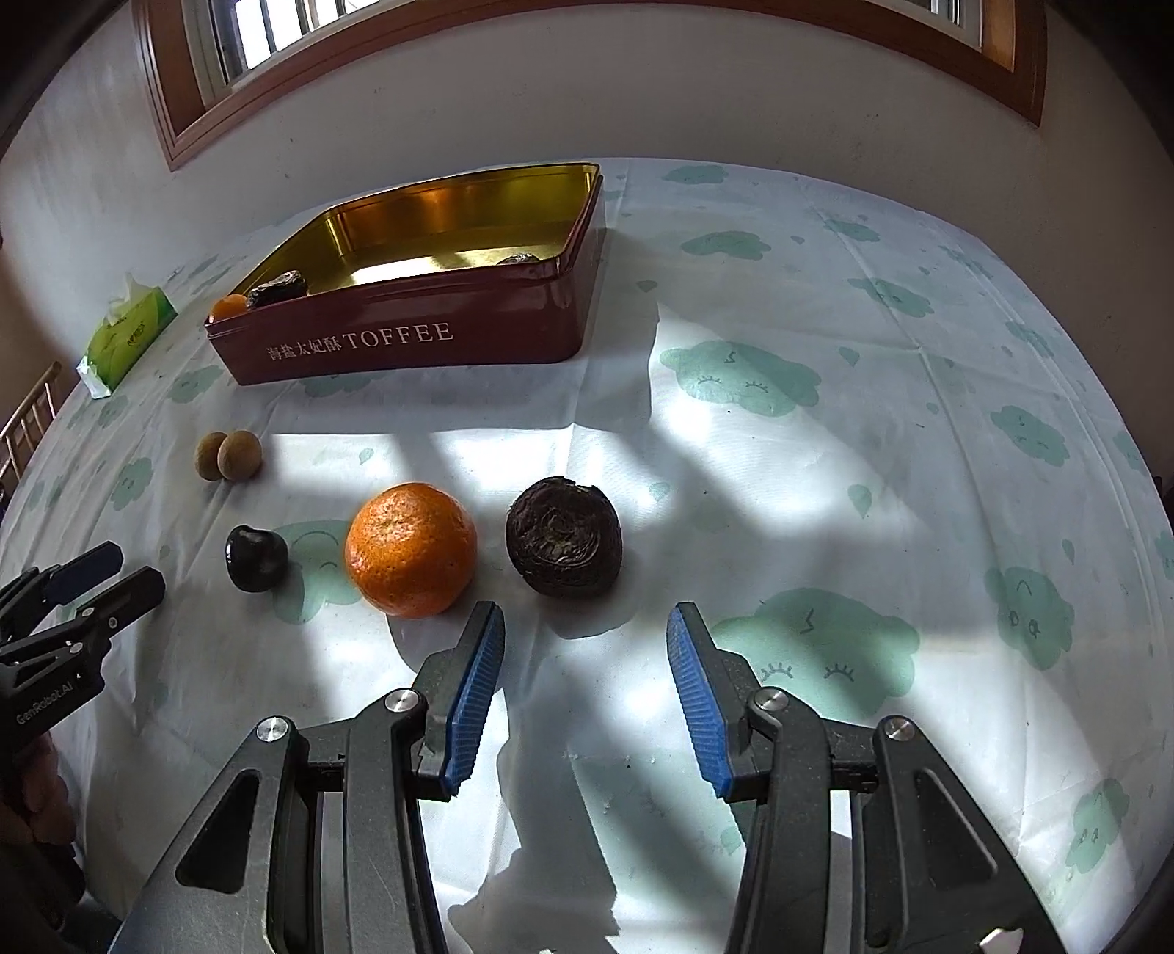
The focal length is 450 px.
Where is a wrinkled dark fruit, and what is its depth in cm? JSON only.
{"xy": [563, 545], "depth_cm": 12.6}
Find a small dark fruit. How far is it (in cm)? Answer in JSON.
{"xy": [255, 558], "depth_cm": 13.3}
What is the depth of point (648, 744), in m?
0.110
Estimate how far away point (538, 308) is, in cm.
17.7
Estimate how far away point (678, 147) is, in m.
0.457
